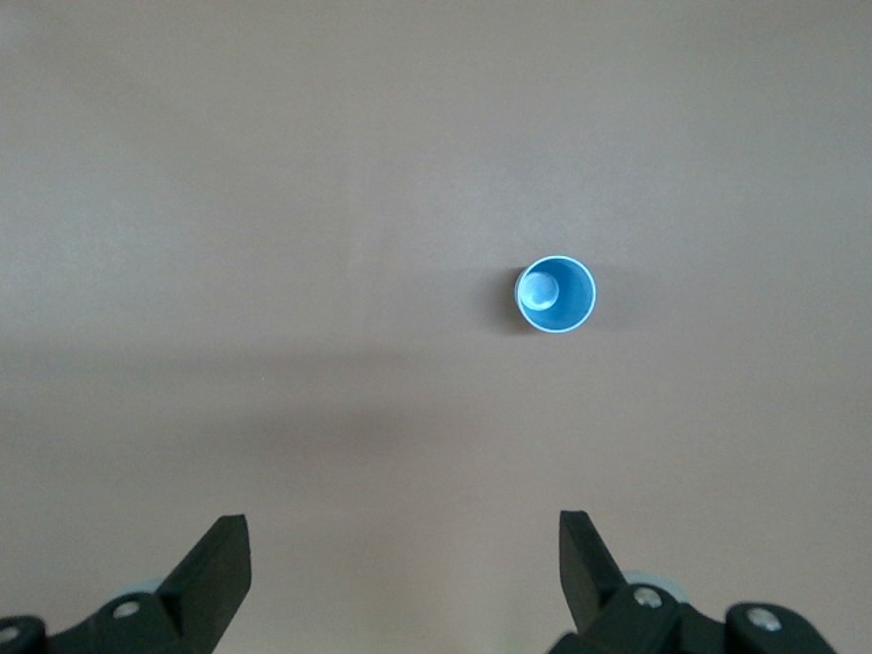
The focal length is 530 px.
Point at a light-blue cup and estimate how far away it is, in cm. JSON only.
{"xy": [555, 292], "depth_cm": 62.4}
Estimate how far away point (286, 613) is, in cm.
69.3
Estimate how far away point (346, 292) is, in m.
0.64
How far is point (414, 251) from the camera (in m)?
0.63
